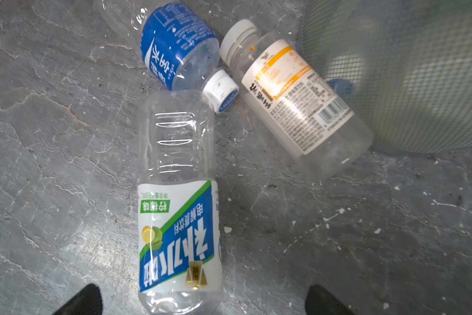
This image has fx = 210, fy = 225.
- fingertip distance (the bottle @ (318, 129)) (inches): 5.6
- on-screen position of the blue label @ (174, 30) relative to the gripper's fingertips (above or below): above
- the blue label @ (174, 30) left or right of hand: left
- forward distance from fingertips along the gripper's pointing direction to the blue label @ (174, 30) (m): 0.144
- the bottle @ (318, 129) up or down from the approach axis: up
